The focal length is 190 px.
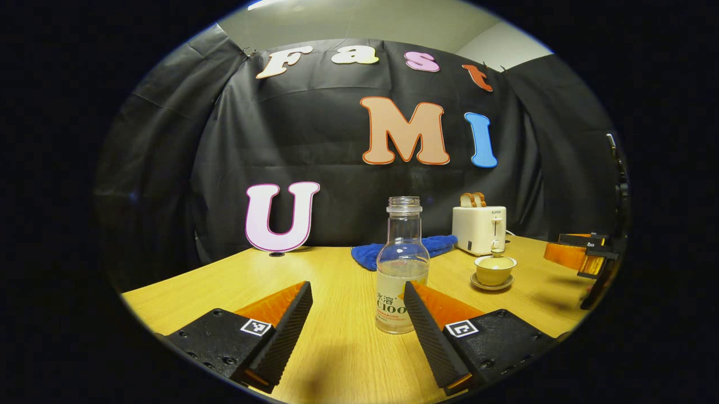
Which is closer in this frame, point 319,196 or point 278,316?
point 278,316

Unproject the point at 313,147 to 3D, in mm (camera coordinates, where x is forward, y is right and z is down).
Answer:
(624, -167, -226)

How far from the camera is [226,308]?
0.19m

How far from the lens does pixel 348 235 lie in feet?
2.07

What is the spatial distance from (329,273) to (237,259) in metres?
0.33

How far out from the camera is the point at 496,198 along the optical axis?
0.60m

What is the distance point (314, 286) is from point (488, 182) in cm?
75.0

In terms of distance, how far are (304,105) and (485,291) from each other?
0.85m

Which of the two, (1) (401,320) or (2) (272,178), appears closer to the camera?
(1) (401,320)

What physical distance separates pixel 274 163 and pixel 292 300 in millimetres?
636

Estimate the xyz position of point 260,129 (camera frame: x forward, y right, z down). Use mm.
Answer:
(611, -402, -339)

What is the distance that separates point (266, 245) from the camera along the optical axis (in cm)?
57.1

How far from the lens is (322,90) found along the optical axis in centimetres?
60.0

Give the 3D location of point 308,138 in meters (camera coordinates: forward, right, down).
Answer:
(0.619, -0.191, -0.271)

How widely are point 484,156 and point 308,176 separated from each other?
0.72m

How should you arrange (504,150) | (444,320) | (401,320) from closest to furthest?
(444,320) < (401,320) < (504,150)

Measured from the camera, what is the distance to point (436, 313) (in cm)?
8.7

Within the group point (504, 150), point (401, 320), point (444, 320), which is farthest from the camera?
point (504, 150)

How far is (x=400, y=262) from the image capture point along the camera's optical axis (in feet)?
0.58

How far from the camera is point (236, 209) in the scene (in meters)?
0.61

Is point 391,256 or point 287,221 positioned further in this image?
point 287,221

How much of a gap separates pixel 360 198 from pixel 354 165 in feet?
0.45

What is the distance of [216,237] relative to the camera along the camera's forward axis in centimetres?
60.8
